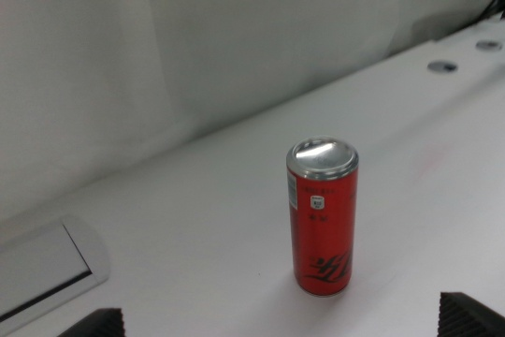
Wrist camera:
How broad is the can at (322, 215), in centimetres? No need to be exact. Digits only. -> 5
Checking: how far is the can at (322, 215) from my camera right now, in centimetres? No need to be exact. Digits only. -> 31
